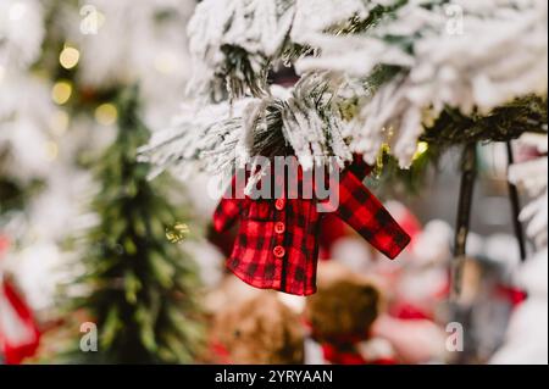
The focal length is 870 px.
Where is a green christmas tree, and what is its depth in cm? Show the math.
Pixel: (137, 260)
Opposite edges: (122, 92), (144, 362)
Span in the image = √((144 - 122)² + (362 - 92)²) = 271 px
Real span ≈ 45.0 cm
Distance from the camera = focal length × real span / span in the image = 870 × 45.0 / 271 = 144.5 cm
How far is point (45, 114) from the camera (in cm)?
165.1
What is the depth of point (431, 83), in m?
0.706
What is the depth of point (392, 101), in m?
0.722
